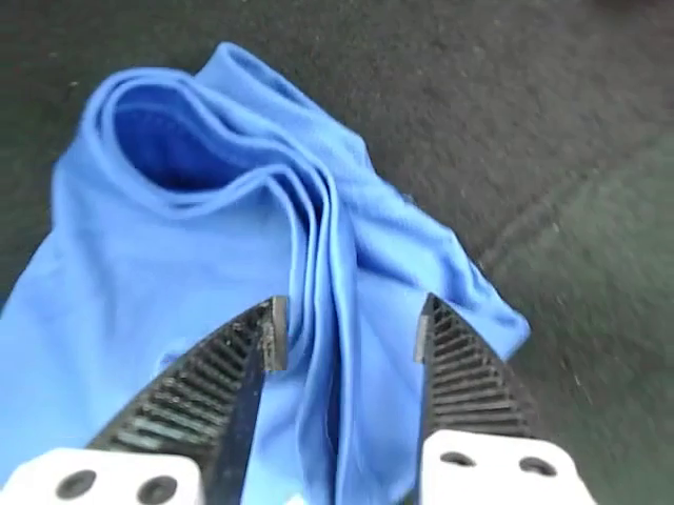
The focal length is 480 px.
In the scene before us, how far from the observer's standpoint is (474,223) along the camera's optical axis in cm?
16.1

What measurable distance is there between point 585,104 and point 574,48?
1.8 centimetres

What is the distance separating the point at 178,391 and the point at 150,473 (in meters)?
0.022

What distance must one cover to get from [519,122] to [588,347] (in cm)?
8.0

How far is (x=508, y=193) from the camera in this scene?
0.159m

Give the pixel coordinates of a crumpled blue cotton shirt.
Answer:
(159, 263)

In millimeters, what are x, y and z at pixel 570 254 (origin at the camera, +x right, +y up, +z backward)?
(81, -3, -160)

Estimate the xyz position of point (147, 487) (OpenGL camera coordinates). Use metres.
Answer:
(-0.025, -0.034, -0.068)

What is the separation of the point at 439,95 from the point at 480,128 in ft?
0.057

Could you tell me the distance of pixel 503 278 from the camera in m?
0.163

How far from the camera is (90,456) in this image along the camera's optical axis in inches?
2.84

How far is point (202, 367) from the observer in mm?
98

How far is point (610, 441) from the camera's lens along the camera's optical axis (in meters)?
0.168

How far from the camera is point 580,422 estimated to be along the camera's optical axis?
168mm

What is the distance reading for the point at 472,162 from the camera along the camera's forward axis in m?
0.158
